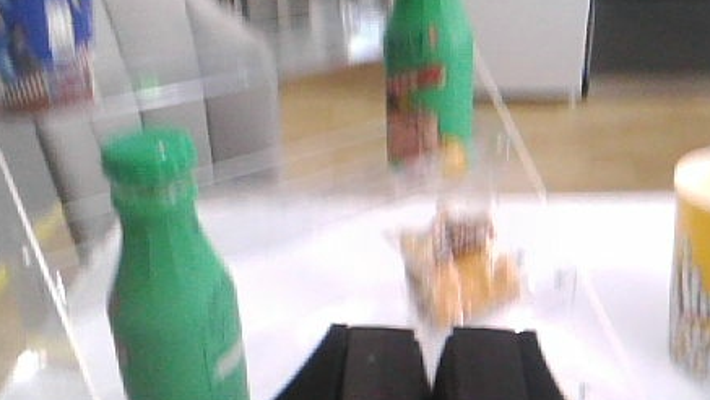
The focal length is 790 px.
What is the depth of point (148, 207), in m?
0.381
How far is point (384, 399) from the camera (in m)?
0.095
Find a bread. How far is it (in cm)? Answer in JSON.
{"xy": [462, 269], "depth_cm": 56.1}
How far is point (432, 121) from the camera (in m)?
0.565
